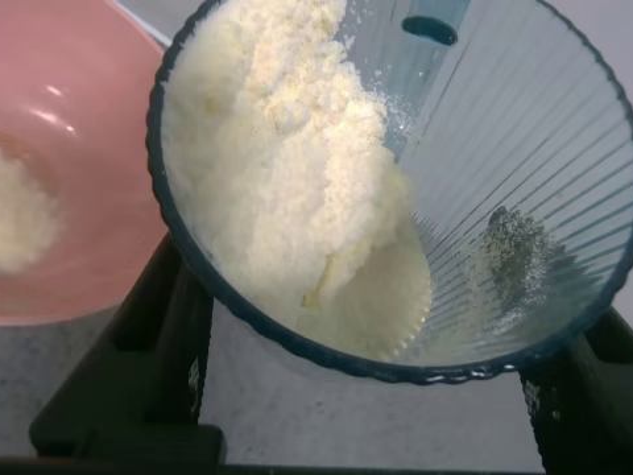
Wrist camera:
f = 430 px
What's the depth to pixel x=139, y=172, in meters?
0.23 meters, roughly.
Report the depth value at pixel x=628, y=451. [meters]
About 0.06 meters from the camera.
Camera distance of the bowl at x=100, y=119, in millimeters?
About 221 millimeters from the camera.
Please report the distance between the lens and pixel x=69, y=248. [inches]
The depth is 8 inches.
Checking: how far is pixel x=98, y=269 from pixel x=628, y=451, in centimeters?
Close to 20 centimeters.
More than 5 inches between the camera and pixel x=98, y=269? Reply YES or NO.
YES
